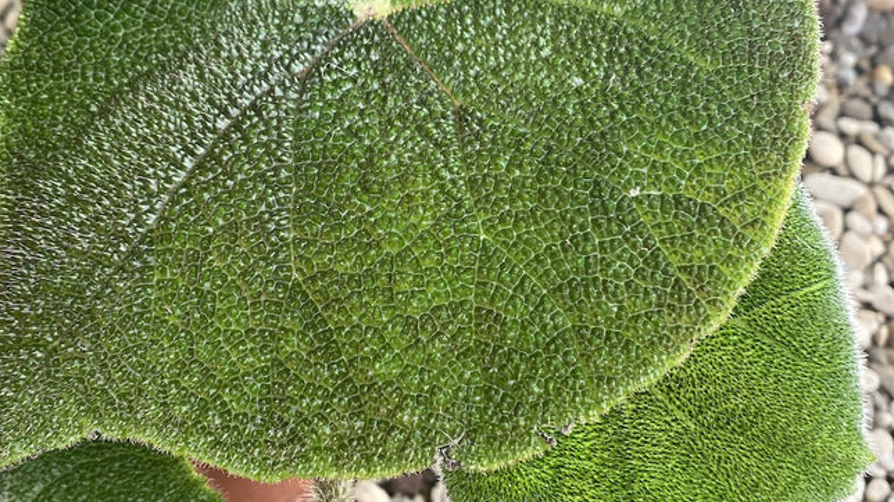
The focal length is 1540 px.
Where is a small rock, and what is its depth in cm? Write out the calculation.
Position in the image: (835, 189)
Edges: (804, 182), (861, 194)
Span in pixels = √((861 − 804)² + (194 − 182)²) = 58 px
Physical span ≈ 1.9 cm
Depth = focal length × physical span / span in pixels = 1540 × 1.9 / 58 = 50.4 cm
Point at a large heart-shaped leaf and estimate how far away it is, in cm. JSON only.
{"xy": [392, 143], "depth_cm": 32.6}
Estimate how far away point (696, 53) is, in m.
0.326
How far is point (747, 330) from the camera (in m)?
0.374
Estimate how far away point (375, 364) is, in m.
0.320
